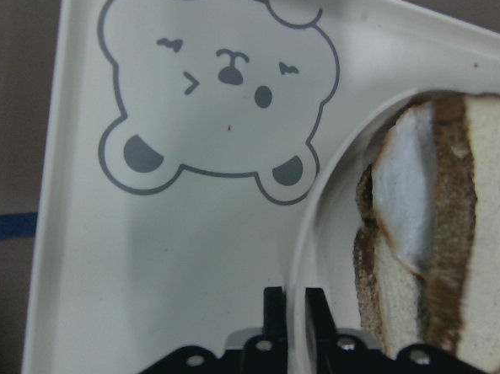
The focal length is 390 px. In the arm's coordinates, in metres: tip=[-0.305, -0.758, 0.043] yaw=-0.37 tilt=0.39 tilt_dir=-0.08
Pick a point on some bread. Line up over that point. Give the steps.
Bread: pixel (449, 289)
Going straight down, the gripper lands at: (263, 289)
Offset right in the image ≈ 0.071 m
Offset up in the image ≈ 0.004 m
Image right, in the arm's axes = (cos(yaw), sin(yaw)) = (cos(-0.37), sin(-0.37)) = (0.932, -0.362)
Image up, in the arm's axes = (-sin(yaw), cos(yaw)) = (0.362, 0.932)
Move = offset right × image right + offset up × image up = 0.071 × (0.932, -0.362) + 0.004 × (0.362, 0.932) = (0.068, -0.022) m
Goal = tip + move = (-0.305, -0.758) + (0.068, -0.022) = (-0.237, -0.780) m
Distance to move = √(0.068² + (-0.022)²) = 0.071 m
Already lined up (within 0.02 m)? 0.071 ≥ 0.02, so no
